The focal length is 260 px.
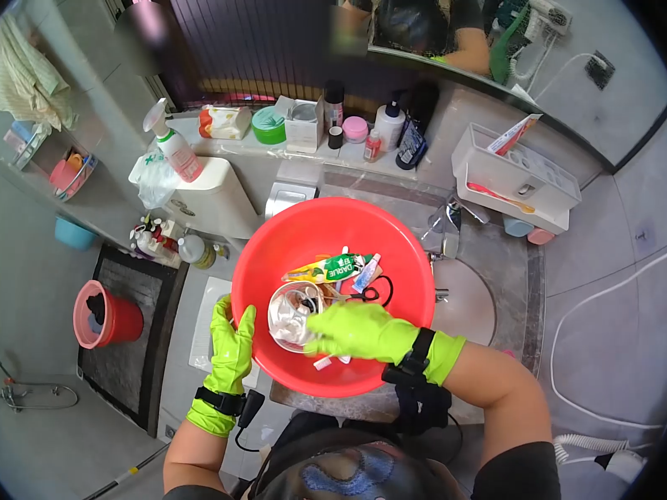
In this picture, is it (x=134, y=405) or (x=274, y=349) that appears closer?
(x=274, y=349)

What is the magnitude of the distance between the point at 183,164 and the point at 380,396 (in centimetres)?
68.7

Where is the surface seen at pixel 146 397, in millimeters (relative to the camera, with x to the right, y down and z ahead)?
(-1090, 888, 1030)

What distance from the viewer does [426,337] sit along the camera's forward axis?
31.1cm

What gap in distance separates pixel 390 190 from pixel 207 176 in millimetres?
457

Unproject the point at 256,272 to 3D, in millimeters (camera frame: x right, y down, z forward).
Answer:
(-141, 43, 458)

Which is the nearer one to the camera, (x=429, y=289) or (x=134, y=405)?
(x=429, y=289)

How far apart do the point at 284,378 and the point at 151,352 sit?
1282 millimetres

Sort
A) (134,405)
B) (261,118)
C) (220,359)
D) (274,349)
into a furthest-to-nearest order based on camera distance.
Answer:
(134,405), (261,118), (274,349), (220,359)

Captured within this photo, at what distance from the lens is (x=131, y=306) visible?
1.197 m

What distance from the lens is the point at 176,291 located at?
1.265 m

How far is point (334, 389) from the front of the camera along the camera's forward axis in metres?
0.379

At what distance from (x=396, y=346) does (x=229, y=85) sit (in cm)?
106.6

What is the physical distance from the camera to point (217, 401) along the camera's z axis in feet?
1.021

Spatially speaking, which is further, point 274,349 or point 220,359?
point 274,349

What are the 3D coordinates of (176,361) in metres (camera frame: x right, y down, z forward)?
(-0.871, 0.636, 1.149)

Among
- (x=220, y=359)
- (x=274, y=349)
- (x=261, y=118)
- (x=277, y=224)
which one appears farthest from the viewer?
(x=261, y=118)

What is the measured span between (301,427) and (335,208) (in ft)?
1.761

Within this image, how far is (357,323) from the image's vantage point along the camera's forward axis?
337 mm

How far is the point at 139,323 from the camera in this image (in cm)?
118.8

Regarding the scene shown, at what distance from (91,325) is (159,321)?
441mm

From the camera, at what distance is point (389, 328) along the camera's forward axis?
33.3 cm

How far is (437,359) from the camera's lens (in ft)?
0.941
